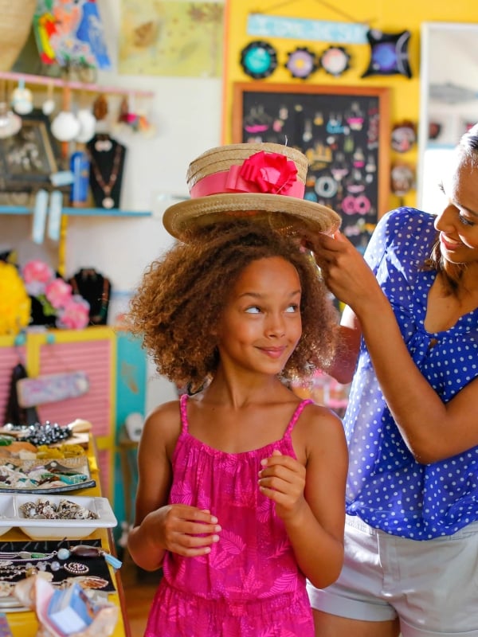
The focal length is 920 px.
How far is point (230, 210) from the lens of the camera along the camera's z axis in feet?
4.85

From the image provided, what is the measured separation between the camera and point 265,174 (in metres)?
1.42

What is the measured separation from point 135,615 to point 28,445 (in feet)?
5.47

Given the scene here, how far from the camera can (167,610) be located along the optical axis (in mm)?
1400

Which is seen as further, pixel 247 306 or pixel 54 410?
pixel 54 410

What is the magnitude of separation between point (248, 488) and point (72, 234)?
2.75 meters

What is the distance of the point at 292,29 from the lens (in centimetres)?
406

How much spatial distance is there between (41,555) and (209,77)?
3.07 metres

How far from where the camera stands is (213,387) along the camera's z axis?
153 cm

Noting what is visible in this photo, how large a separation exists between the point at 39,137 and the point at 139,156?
0.51m

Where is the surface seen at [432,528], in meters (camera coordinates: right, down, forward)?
(0.32, 0.35, 1.53)

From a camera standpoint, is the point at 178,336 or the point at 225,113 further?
the point at 225,113

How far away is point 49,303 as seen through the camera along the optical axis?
3477 millimetres

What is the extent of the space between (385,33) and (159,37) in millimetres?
1000

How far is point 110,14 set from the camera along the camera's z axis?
12.9 feet

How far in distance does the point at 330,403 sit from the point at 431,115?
1371 mm

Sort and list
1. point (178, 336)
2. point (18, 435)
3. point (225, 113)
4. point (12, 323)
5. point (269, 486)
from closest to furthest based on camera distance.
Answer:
point (269, 486)
point (178, 336)
point (18, 435)
point (12, 323)
point (225, 113)

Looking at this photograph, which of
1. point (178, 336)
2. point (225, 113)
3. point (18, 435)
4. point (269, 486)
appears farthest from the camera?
point (225, 113)

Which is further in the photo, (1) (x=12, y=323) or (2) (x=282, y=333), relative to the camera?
(1) (x=12, y=323)

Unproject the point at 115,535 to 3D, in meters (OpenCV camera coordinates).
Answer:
(-0.52, 0.91, 3.86)

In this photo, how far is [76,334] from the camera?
3.53 metres

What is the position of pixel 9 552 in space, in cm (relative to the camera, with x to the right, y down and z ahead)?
(-34, 34, 135)

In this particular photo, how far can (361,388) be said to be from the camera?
167cm
